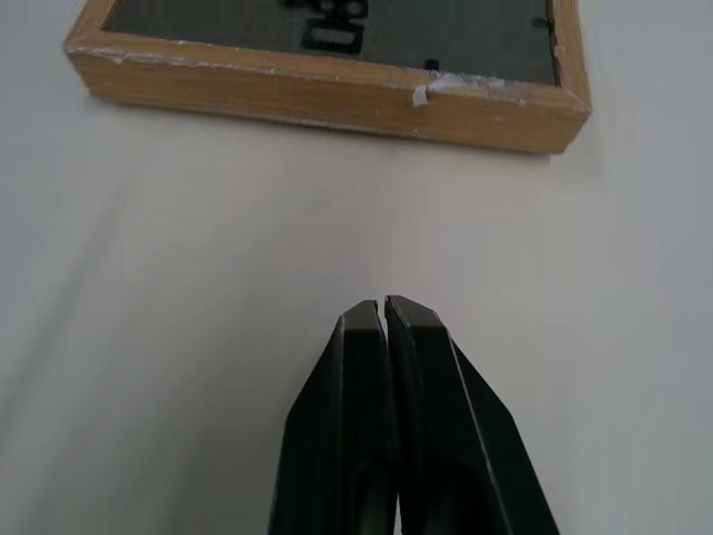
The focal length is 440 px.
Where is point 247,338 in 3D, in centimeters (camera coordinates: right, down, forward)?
(-2.7, 1.9, 11.5)

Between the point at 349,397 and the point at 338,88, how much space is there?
0.092 meters

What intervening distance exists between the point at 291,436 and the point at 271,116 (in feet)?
0.336

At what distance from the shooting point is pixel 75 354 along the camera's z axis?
114 mm

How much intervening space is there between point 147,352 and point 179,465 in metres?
0.030

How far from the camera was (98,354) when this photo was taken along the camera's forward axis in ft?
0.373

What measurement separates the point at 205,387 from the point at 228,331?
15 millimetres

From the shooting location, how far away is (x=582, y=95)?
125 mm

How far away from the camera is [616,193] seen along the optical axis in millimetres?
137

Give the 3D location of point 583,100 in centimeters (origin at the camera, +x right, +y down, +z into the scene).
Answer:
(6.6, -4.7, 12.4)

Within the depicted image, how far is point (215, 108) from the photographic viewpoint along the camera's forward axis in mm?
134

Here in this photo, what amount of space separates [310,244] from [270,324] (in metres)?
0.026

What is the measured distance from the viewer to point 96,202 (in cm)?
13.0

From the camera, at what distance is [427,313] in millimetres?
81

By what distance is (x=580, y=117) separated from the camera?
125 millimetres

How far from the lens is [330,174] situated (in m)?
0.136

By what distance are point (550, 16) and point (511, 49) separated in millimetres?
22

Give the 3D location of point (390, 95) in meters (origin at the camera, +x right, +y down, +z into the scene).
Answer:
(0.011, -0.049, 0.124)
